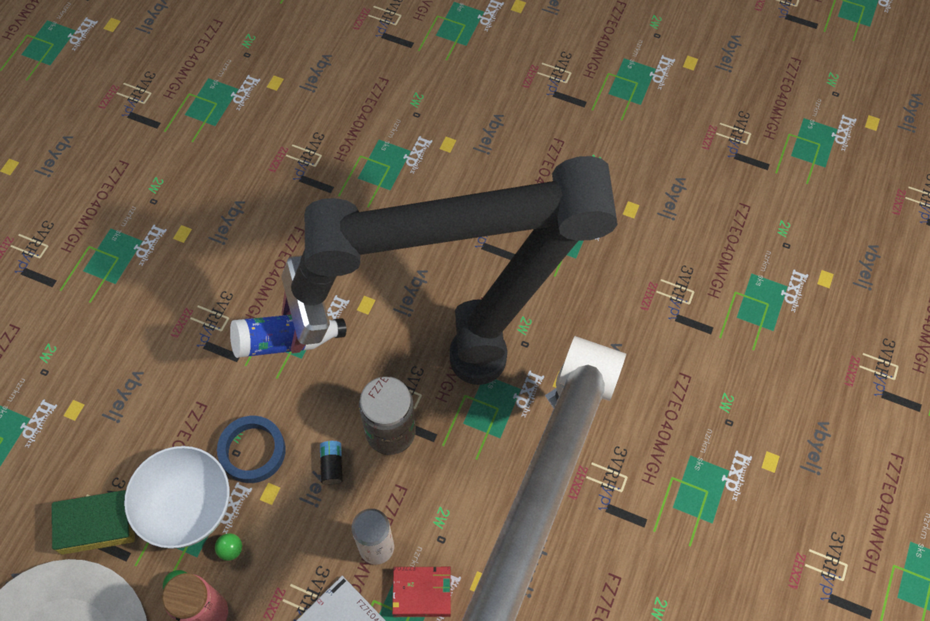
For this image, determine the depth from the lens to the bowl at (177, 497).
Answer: 1.59 metres
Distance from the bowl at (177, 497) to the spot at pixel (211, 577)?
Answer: 0.14 metres
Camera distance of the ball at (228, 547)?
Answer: 1.53 metres
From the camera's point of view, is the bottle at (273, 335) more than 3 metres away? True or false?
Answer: false
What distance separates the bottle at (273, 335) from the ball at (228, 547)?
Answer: 0.32 metres
